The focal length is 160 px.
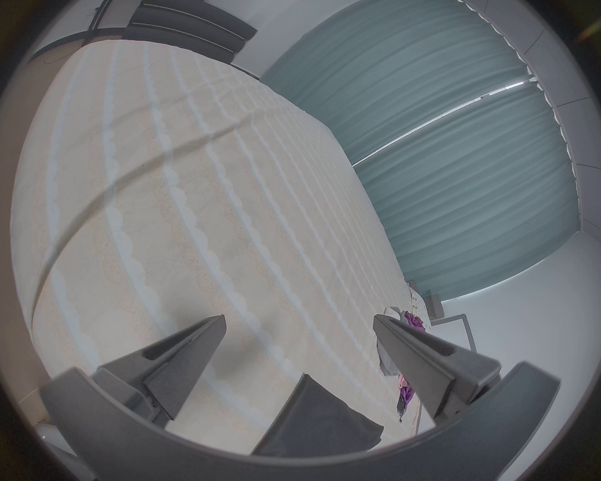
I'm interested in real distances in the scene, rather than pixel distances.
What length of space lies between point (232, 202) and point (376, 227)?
0.882 meters

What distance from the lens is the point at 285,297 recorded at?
0.758ft

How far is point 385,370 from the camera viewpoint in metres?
0.366

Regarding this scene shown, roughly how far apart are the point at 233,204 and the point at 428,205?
1.568 meters

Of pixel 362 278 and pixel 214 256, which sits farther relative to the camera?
pixel 362 278

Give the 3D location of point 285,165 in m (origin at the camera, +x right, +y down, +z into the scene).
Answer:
(-0.034, -0.179, 0.367)

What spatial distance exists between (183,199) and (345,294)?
0.361 metres

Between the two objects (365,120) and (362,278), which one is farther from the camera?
(365,120)

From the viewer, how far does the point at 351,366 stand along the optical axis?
0.284 m

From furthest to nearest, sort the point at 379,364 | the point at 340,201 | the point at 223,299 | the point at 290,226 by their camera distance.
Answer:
1. the point at 340,201
2. the point at 379,364
3. the point at 290,226
4. the point at 223,299

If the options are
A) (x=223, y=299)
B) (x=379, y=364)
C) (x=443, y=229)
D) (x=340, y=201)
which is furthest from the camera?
(x=443, y=229)

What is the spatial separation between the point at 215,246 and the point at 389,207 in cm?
152.8

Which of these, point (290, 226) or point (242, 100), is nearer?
point (290, 226)

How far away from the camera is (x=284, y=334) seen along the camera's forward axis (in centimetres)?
20.4

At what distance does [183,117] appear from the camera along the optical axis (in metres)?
0.184

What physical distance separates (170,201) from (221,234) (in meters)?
0.073

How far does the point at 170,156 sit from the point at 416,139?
1616 millimetres

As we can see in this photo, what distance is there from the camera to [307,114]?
2.609ft

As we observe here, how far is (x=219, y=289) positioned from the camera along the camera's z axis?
16.6 centimetres

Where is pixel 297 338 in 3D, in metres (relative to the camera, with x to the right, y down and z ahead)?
(-0.003, 0.145, 0.218)

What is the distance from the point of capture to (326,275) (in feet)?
1.078

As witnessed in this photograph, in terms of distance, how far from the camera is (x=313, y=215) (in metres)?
0.378

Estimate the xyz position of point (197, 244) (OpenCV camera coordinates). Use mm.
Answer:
(-115, 4, 164)
